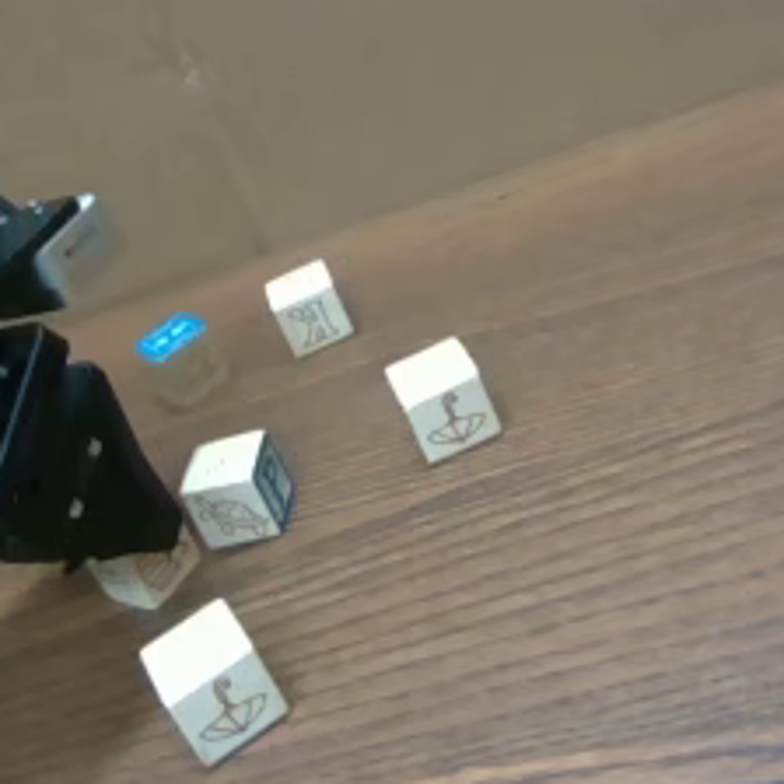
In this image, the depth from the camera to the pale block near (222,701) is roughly 33 cm.
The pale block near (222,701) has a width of 3 cm.
